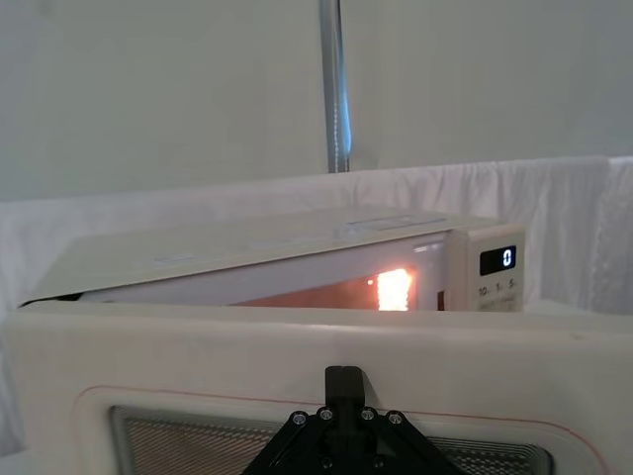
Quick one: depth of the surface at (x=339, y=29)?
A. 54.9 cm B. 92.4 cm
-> B.
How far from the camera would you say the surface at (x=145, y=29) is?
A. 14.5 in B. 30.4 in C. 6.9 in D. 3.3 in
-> B.
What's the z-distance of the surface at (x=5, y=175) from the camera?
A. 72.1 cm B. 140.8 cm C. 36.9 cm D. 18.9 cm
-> A.
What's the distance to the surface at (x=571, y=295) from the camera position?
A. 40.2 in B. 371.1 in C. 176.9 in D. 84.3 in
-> A.
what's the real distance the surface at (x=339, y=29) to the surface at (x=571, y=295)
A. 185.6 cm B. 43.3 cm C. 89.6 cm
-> C.
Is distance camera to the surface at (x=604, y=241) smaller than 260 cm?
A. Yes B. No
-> A.
